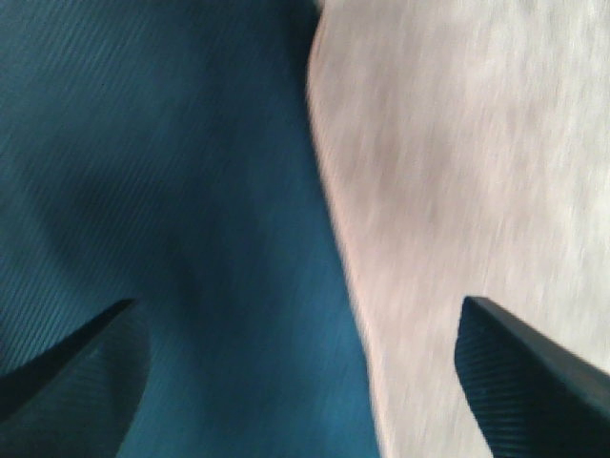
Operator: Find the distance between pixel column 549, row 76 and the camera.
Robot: approximately 16.6 cm
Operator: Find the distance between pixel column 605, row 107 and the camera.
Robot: approximately 17.3 cm
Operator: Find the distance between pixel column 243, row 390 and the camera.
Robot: approximately 17.1 cm
